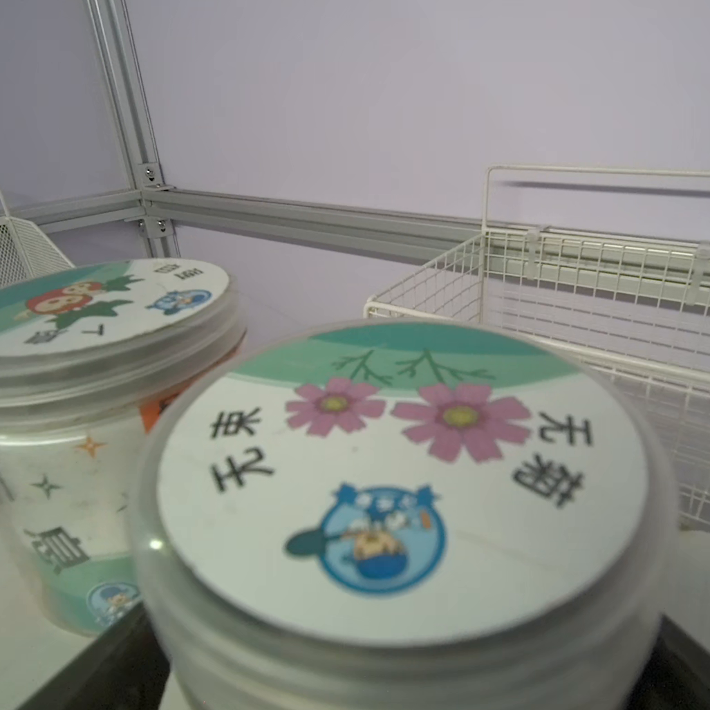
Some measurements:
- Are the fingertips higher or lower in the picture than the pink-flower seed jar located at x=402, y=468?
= lower
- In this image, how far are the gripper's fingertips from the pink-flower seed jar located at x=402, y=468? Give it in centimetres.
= 5
